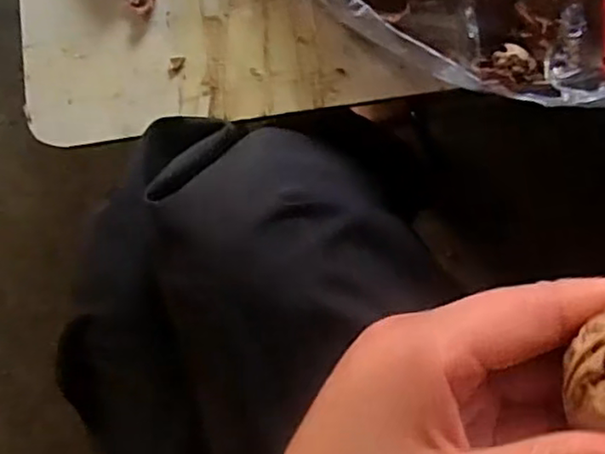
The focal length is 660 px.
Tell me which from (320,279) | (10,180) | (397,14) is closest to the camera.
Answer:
(320,279)

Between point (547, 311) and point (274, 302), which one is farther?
point (274, 302)

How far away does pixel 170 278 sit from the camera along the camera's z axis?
36.4 cm

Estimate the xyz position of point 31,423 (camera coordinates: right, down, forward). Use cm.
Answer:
(-37.8, 27.3, 93.0)

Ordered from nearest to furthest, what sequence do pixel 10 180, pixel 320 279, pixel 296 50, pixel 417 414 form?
pixel 417 414 < pixel 320 279 < pixel 296 50 < pixel 10 180

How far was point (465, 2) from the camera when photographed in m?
0.391

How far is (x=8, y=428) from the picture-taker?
0.935 metres

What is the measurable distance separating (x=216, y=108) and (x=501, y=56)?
18.4 centimetres

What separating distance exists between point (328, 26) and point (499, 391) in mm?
289

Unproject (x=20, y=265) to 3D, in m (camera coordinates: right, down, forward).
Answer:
(-0.393, 0.053, 0.918)

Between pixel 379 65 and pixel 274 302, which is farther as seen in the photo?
pixel 379 65

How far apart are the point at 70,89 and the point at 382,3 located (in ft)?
0.725

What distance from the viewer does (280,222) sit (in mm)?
341

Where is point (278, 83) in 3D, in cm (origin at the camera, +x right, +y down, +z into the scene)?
(-1.6, -9.5, 43.3)

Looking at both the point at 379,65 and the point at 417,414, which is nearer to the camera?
the point at 417,414

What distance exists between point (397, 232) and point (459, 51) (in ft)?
0.385

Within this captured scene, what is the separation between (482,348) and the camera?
18.0 centimetres

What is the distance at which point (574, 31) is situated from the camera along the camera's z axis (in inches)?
15.47

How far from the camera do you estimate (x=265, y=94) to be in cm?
43.3

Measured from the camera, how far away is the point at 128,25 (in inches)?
17.46

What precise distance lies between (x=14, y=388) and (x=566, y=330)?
91.0cm

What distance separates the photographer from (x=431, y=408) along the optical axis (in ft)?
0.575

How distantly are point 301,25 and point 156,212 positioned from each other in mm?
169
